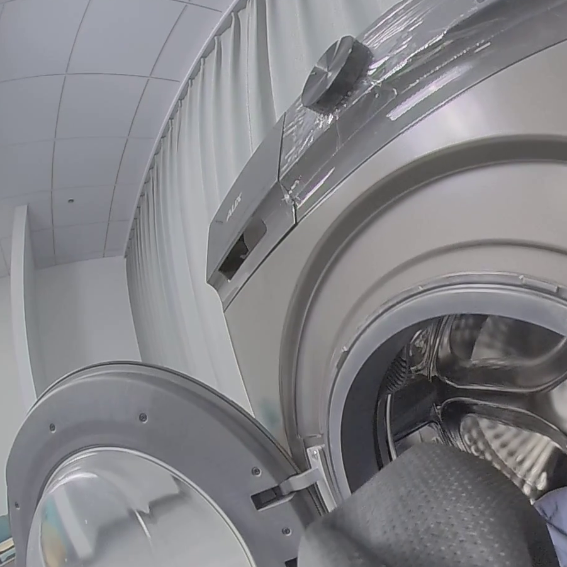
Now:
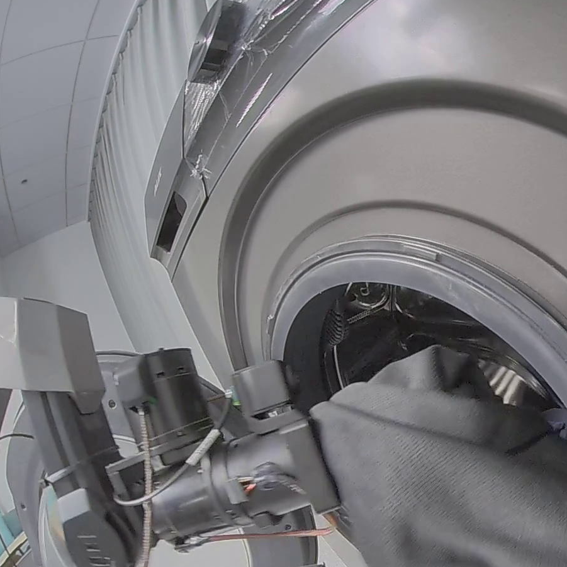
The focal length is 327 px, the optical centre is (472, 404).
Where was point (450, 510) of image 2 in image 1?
moved
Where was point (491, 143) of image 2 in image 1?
out of view
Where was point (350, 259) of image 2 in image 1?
[459, 290]
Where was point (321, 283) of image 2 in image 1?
[416, 314]
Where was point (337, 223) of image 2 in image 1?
[442, 258]
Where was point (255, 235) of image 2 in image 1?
[342, 266]
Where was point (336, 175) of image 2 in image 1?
[449, 214]
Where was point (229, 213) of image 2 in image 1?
[317, 242]
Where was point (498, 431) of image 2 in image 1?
moved
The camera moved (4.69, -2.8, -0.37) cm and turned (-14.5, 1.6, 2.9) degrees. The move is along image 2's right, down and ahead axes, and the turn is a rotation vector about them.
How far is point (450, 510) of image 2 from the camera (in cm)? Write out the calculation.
In image 1: it moved, so can't triangulate
Depth by eye ≈ 15.3 cm
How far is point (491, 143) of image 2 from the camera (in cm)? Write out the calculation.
In image 1: out of view, so can't triangulate
Depth by eye ≈ 10.4 cm
